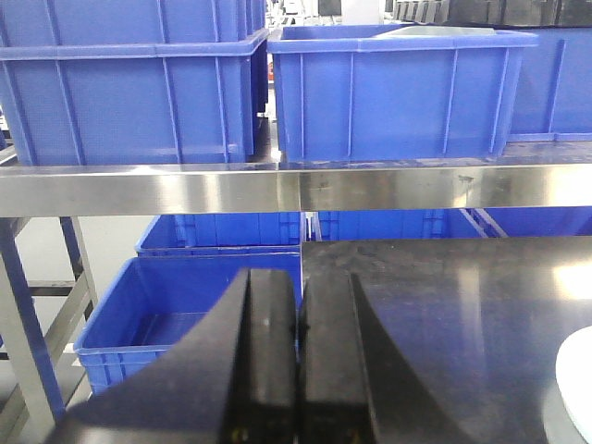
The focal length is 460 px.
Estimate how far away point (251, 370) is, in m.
0.085
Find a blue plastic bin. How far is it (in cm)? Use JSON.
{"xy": [361, 97], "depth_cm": 62.2}
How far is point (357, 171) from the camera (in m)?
0.589
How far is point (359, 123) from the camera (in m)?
0.636
